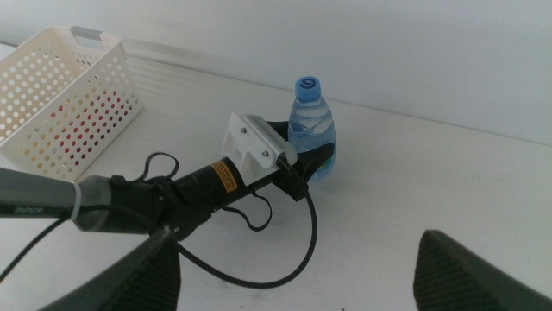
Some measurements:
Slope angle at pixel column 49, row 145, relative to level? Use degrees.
83
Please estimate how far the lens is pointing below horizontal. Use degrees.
49
